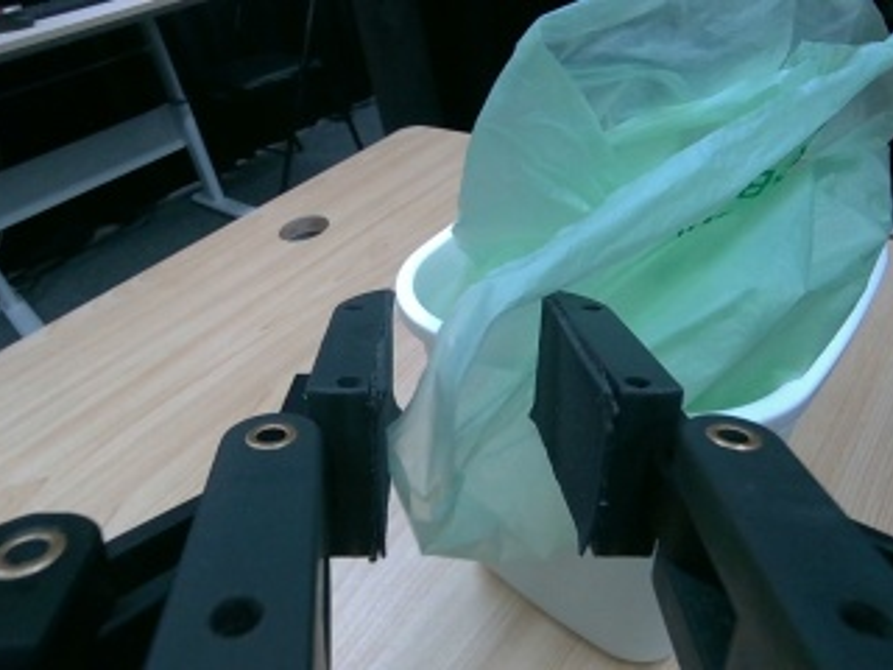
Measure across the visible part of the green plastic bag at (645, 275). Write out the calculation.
Actual span ≈ 9.5 cm
Edges: (456, 224), (836, 328)
Span in the image = sqrt((836 - 456)^2 + (328 - 224)^2) = 394 px
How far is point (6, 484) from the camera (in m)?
0.374
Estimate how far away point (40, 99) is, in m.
1.868
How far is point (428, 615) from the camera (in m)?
0.270
